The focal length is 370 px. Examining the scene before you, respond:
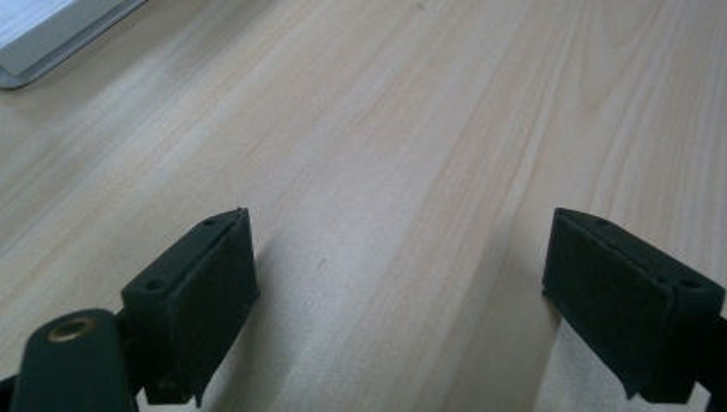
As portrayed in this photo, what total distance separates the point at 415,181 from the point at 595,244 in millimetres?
57

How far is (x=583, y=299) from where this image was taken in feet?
0.255

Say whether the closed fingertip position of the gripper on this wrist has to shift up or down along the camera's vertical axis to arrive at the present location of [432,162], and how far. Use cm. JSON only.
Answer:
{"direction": "up", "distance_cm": 2.2}

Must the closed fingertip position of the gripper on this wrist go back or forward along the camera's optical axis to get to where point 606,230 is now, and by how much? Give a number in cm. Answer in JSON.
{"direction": "back", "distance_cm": 3.8}

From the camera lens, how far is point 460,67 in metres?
0.145

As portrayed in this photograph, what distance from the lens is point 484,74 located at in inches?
5.64

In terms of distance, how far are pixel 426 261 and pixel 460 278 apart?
0.42 inches

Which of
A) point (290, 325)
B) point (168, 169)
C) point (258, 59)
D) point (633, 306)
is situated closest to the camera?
point (633, 306)

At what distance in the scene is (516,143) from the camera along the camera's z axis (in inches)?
5.03

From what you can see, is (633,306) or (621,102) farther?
(621,102)

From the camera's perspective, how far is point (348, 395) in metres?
0.090

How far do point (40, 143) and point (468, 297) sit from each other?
0.147 m

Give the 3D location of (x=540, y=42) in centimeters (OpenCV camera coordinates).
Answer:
(7.3, -6.8, 15.3)

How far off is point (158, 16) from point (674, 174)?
205 mm

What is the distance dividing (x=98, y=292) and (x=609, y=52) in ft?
0.655

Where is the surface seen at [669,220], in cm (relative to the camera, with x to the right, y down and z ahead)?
(9.5, 0.4, 11.5)

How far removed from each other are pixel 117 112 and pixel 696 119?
0.685ft

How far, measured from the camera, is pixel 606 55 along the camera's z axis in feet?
0.491

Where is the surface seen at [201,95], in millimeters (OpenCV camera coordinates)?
(-59, -41, 136)

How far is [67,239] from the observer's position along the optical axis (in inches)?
4.25

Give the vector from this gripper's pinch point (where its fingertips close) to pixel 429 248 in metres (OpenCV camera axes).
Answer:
(0.010, 0.005, -0.004)

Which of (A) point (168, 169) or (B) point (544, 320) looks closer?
(B) point (544, 320)

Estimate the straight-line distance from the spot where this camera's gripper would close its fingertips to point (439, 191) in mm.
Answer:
20

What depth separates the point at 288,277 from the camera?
10.4 centimetres

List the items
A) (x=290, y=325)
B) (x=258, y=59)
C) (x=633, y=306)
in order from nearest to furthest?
(x=633, y=306) < (x=290, y=325) < (x=258, y=59)

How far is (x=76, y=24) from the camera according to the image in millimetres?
139

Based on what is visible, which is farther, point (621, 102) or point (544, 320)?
point (621, 102)
